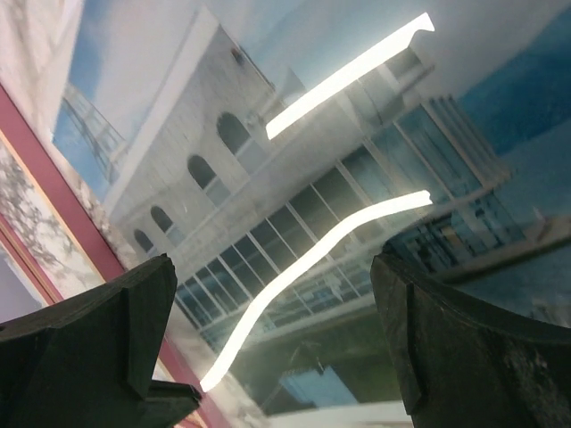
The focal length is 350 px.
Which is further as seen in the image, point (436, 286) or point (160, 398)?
point (160, 398)

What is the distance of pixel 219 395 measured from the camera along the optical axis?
359 mm

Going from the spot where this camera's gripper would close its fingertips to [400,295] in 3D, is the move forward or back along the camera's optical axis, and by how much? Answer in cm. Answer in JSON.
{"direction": "back", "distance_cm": 3.3}

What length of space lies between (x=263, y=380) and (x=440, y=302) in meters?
0.224

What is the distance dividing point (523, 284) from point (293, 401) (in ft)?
0.667

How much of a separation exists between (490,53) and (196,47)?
0.116 meters

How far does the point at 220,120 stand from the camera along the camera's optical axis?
166mm

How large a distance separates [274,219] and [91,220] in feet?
0.770

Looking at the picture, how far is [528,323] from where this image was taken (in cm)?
7.5

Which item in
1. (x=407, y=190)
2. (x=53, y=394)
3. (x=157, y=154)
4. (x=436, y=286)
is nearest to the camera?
(x=53, y=394)

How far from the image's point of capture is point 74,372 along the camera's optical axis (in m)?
0.079

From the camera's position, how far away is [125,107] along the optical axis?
0.671 feet

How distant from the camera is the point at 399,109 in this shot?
11.6 cm

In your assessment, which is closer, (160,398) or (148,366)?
(148,366)

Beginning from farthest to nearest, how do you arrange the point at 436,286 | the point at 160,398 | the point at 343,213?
the point at 160,398 > the point at 343,213 > the point at 436,286

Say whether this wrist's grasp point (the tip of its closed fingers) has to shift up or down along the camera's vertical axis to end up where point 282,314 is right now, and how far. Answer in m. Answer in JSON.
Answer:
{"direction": "down", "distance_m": 0.041}

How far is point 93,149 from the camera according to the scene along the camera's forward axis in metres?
0.253

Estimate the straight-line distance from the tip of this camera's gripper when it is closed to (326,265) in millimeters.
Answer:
34

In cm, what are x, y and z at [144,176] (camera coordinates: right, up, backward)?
(-9.4, 2.6, -22.9)

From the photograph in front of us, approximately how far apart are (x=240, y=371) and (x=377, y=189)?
22.7 centimetres

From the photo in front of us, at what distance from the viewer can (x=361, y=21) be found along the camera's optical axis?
110 millimetres

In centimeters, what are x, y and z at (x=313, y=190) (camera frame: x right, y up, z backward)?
(1.1, 1.1, -15.4)

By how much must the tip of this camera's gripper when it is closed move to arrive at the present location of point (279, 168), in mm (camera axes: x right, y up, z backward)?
(2, 41, -10)

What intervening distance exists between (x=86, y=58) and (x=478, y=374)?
242mm

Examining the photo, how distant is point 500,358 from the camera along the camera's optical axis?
0.061 meters

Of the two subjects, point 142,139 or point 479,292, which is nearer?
point 479,292

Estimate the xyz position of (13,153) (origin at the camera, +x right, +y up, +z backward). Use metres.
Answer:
(-0.241, 0.055, -0.305)
